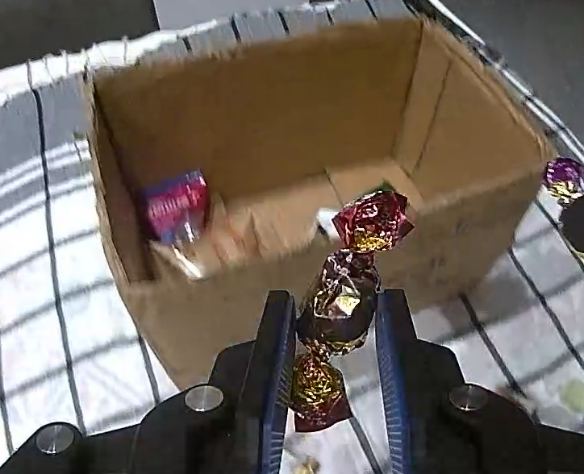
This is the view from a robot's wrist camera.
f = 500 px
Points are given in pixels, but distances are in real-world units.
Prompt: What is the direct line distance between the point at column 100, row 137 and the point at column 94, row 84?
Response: Approximately 3.6 centimeters

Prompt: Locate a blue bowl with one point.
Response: I can't see the blue bowl here.

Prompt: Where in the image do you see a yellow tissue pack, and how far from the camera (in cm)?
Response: No yellow tissue pack in view, so I can't say.

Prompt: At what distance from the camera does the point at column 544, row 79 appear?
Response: Approximately 169.6 centimeters

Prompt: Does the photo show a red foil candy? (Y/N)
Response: Y

